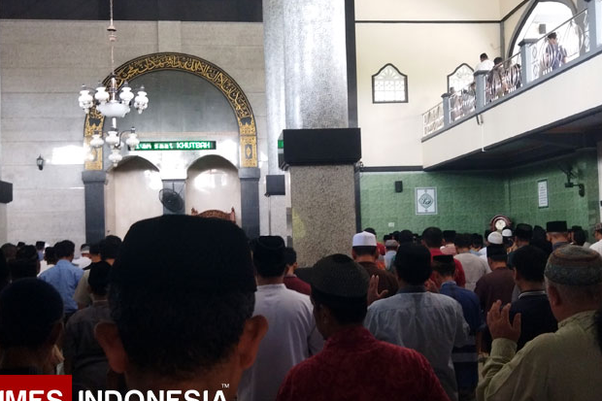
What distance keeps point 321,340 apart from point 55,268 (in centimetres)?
347

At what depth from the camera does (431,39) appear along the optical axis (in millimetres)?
15397

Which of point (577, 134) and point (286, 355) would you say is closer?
point (286, 355)

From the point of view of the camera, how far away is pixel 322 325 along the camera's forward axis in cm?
201

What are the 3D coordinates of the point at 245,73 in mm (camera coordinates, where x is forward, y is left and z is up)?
(14995, 1302, 2967)

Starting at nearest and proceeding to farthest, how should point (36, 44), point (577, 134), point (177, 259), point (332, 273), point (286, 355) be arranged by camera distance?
point (177, 259) < point (332, 273) < point (286, 355) < point (577, 134) < point (36, 44)

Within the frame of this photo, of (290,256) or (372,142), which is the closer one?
(290,256)

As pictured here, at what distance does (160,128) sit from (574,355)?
13.7m

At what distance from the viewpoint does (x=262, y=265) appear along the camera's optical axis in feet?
9.63

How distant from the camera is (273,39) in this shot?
1002 cm

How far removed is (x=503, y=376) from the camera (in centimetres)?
191

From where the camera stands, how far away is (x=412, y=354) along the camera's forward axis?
190cm

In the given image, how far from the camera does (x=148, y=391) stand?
91 centimetres

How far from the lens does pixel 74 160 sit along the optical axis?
47.5 ft

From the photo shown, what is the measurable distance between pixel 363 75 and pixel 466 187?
3602mm

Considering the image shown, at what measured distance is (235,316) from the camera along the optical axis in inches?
37.9

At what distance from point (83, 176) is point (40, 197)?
107 cm

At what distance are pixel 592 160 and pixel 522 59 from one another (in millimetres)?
2393

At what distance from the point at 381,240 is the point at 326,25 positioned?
10401 mm

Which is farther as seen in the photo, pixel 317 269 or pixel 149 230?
pixel 317 269

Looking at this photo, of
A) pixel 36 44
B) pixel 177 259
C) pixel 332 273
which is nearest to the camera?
pixel 177 259

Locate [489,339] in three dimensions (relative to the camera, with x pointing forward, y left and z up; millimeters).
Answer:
(4109, -1220, -897)

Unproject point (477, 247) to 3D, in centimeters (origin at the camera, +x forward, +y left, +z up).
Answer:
(835, -231, -61)
